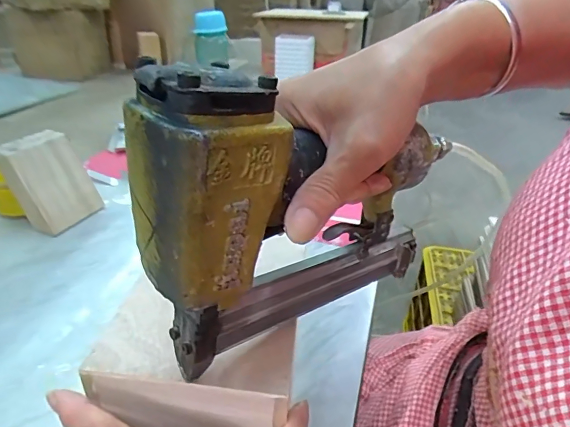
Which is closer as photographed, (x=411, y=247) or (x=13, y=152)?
(x=411, y=247)

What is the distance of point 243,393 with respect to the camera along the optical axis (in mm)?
237

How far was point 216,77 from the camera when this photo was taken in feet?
3.608

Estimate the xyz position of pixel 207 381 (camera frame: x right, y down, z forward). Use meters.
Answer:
(-0.045, 0.098, 0.241)

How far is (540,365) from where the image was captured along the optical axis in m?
0.147

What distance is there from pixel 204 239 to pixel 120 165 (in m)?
0.669

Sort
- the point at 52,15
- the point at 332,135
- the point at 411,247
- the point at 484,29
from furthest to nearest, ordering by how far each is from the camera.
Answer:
the point at 52,15, the point at 411,247, the point at 484,29, the point at 332,135

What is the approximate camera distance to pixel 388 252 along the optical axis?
32.6cm

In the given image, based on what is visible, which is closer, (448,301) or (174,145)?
(174,145)

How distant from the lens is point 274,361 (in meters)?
0.255

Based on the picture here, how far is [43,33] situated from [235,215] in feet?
4.603

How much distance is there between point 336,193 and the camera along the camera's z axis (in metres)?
0.205

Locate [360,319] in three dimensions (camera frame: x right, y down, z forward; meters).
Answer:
(0.075, 0.105, 0.408)

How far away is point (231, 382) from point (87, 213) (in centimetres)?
41.2

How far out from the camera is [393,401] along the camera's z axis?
356mm

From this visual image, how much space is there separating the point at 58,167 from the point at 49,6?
0.915 metres

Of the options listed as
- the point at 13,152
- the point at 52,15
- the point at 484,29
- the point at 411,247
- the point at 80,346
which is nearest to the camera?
the point at 484,29

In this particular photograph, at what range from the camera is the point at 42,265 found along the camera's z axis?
475 mm

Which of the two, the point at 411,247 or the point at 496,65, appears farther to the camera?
the point at 411,247

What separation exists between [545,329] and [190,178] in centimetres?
14.1

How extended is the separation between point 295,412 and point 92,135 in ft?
2.684

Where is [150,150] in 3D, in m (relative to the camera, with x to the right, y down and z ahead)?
(-0.052, -0.024, 0.159)

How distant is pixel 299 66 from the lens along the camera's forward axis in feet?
4.398
